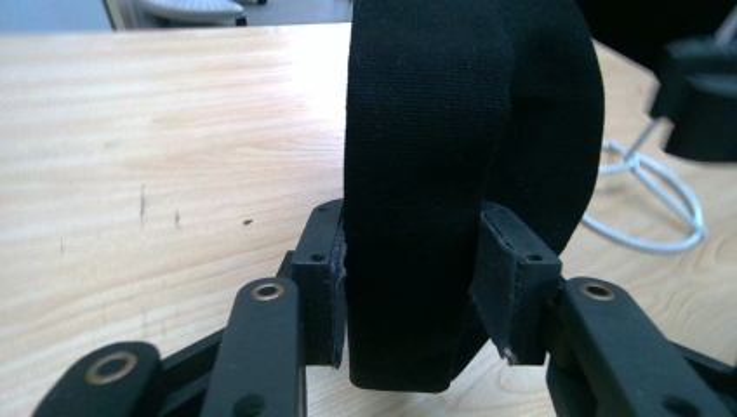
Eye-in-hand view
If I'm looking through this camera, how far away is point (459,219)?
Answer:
9.0cm
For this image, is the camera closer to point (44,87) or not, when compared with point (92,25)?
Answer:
yes
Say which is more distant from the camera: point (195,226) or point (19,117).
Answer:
point (19,117)
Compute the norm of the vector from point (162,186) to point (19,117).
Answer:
14.6cm
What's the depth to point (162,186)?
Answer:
26.6cm
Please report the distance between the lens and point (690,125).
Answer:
10.7cm
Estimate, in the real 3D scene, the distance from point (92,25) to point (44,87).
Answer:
108.1cm
